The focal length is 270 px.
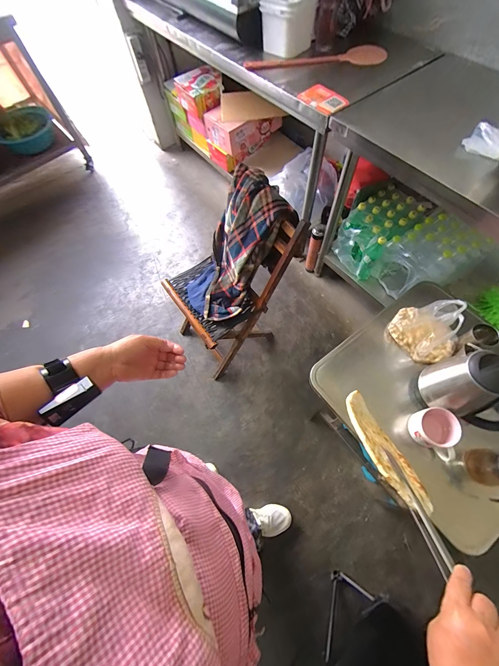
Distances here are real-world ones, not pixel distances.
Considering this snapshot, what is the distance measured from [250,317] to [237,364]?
36.1 cm

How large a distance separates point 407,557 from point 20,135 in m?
2.806

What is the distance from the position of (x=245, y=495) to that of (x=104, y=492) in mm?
1046

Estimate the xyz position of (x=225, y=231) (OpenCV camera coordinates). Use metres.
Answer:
(-0.089, -0.376, 1.015)

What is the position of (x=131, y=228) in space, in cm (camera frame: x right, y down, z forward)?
(-78.2, -69.3, 182.0)

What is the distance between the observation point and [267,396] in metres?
1.293

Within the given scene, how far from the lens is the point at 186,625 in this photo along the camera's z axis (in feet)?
0.666

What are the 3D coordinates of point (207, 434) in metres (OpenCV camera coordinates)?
(-0.192, 0.462, 1.247)

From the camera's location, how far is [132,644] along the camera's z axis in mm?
172

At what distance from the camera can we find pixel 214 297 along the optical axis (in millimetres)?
1072

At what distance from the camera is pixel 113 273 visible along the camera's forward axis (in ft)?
5.370

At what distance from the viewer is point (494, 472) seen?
67.5cm

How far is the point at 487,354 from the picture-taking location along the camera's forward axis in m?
0.644

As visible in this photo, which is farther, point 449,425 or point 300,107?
point 300,107

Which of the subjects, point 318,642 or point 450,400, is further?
point 318,642

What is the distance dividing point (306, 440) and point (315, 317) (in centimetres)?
63.1

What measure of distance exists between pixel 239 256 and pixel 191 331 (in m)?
0.580

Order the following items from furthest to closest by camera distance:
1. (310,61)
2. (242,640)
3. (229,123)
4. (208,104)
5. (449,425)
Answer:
(208,104)
(229,123)
(310,61)
(449,425)
(242,640)

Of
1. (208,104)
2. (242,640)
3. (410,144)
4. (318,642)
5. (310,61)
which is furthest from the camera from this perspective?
(208,104)

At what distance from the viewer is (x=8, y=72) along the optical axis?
1.575 meters

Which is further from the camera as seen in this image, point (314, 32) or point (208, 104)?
point (208, 104)

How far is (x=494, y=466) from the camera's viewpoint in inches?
26.78

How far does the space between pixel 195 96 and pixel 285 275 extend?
3.846 ft
